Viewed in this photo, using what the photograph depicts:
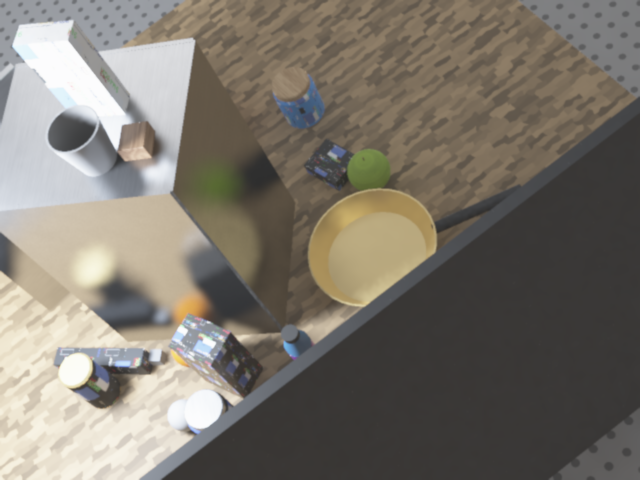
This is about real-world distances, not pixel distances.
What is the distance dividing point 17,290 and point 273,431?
2.979ft

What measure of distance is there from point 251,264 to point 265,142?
0.431 metres

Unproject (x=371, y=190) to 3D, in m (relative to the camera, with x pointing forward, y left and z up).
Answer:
(1.930, -0.096, 0.092)

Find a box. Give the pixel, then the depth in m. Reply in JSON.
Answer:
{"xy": [330, 164], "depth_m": 2.003}

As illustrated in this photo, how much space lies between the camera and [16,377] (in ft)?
6.620

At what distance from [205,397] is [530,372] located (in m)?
0.564

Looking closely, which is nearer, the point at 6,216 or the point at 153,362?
the point at 6,216

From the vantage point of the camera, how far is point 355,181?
1938 mm

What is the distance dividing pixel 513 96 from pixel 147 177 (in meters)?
0.817

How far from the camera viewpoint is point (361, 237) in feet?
6.353

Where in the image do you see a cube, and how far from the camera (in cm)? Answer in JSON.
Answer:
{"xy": [157, 357], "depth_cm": 191.9}

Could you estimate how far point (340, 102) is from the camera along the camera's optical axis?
6.908 feet

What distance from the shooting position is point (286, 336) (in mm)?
1739

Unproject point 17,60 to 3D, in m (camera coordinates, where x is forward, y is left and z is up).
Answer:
(3.454, 1.009, 0.599)

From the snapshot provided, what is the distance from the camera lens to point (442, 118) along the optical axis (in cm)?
201.5

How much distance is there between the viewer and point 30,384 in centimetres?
200.1

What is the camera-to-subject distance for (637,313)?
6.247 feet

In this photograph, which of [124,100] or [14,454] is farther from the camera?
[14,454]

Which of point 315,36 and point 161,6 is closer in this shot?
point 315,36
